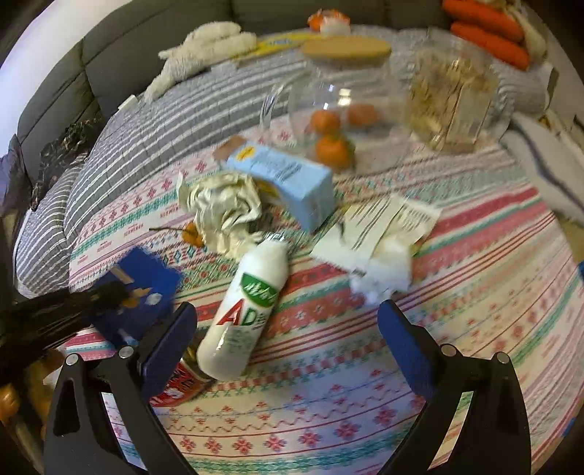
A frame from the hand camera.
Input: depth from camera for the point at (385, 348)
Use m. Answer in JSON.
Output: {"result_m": 0.140}
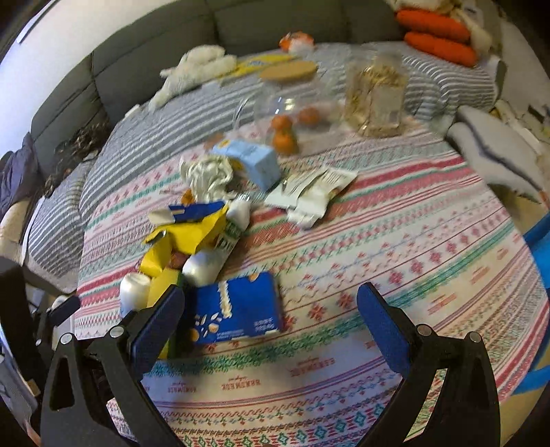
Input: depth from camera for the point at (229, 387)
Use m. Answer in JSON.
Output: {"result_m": 0.161}
